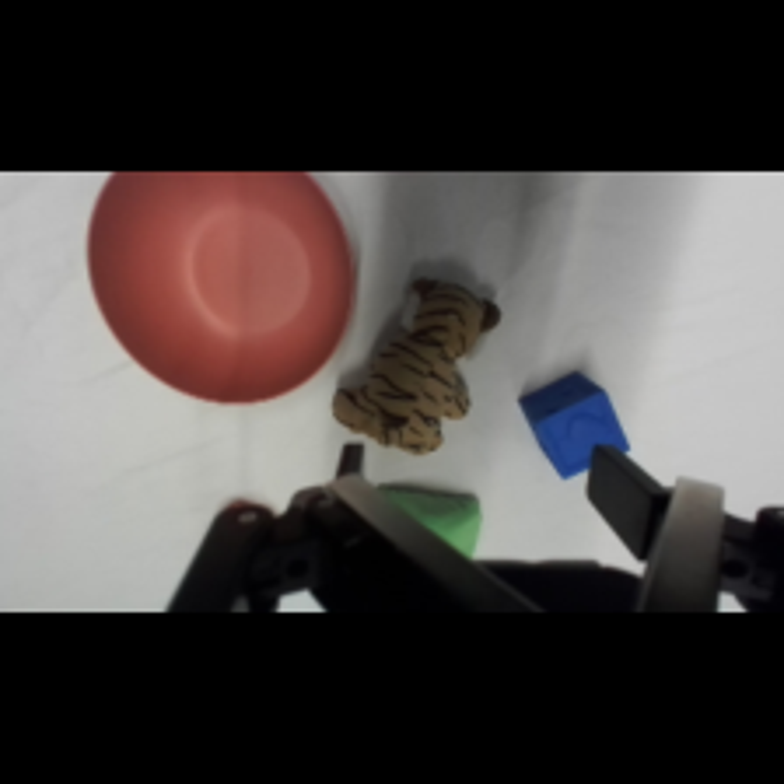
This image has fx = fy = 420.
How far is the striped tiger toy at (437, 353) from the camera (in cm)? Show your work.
True span: about 11.9 cm
Opposite edges: (377, 439), (476, 299)
Span in pixels = sqrt((476 - 377)^2 + (439 - 299)^2) = 171 px
Depth = focal length * true span / span in pixels = 420 * 11.9 / 171 = 29.2 cm
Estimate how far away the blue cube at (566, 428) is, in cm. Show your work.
True span: about 5.8 cm
Opposite edges: (540, 442), (612, 406)
Span in pixels = sqrt((612 - 540)^2 + (442 - 406)^2) = 80 px
Depth = focal length * true span / span in pixels = 420 * 5.8 / 80 = 30.4 cm
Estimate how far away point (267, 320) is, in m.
0.343
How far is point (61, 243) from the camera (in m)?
0.325
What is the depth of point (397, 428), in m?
0.282
